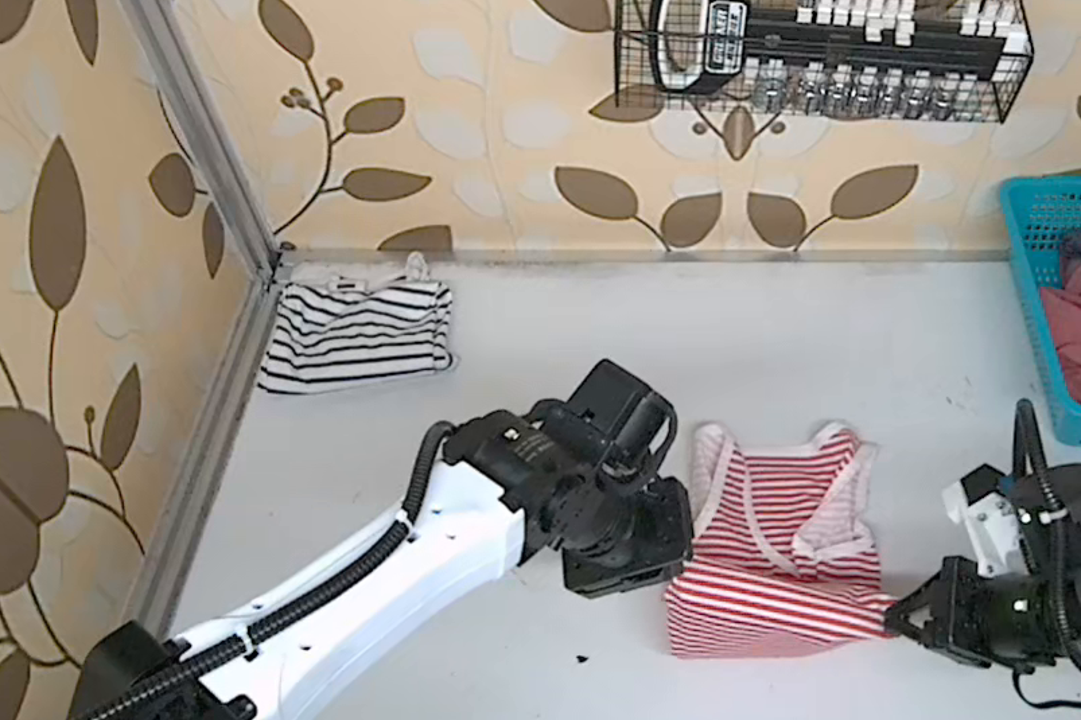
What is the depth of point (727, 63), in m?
0.877
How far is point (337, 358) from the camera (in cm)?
109.6
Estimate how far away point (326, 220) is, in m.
1.225
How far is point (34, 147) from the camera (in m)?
0.846
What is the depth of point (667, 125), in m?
1.117
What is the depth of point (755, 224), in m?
1.234
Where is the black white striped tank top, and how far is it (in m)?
(330, 327), 1.132 m
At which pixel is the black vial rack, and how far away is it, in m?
(846, 53), 0.849 m
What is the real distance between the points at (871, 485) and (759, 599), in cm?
27.8
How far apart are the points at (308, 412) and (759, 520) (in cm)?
50.7
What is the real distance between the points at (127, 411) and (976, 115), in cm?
86.6
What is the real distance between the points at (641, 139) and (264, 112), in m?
0.423
